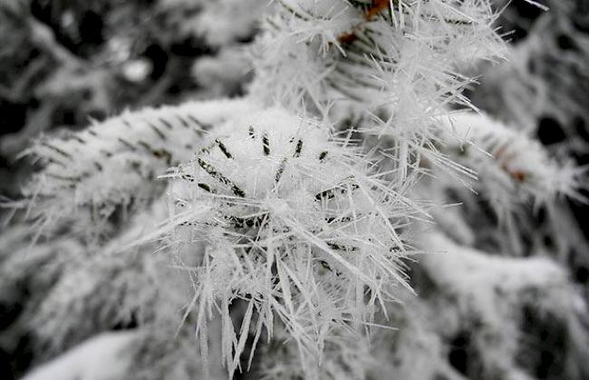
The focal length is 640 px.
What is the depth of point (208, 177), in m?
0.197
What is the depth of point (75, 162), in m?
0.262
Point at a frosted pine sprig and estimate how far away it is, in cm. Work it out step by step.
Position in the image: (118, 160)
Edges: (31, 206), (245, 101)
Size in pixels = sqrt((245 - 31)**2 + (206 - 101)**2) = 238 px
Physical size ~ 10.0 cm
Depth = focal length * physical size / size in pixels = 640 * 10.0 / 238 = 26.9 cm
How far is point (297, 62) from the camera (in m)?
0.272
